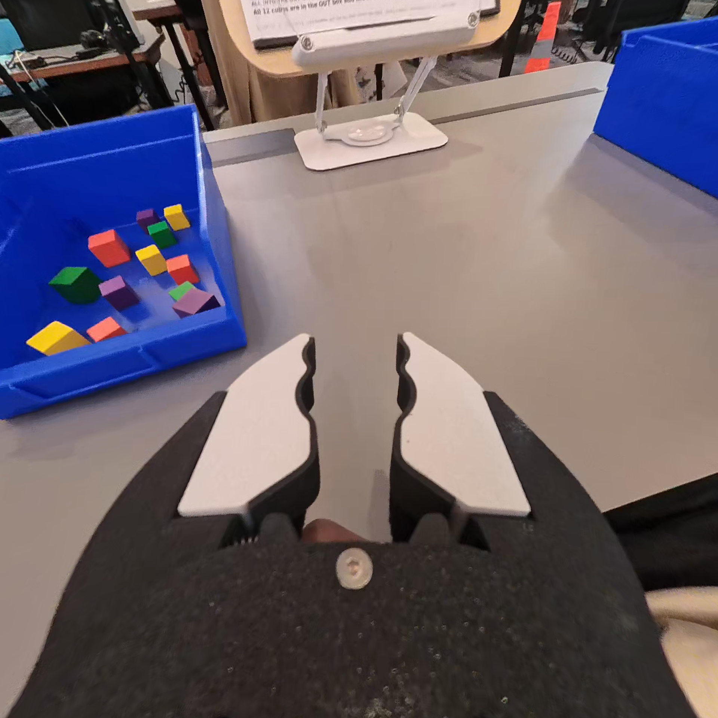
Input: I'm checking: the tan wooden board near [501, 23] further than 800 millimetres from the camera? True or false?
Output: false
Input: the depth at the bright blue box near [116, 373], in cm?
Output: Its depth is about 20.6 centimetres.
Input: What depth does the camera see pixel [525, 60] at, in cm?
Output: Roughly 328.4 centimetres.
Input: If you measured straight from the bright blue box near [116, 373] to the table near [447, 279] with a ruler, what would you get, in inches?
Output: That's roughly 10.8 inches.
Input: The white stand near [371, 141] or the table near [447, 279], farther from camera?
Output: That would be the white stand.
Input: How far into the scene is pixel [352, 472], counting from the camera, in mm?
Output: Around 186 millimetres.
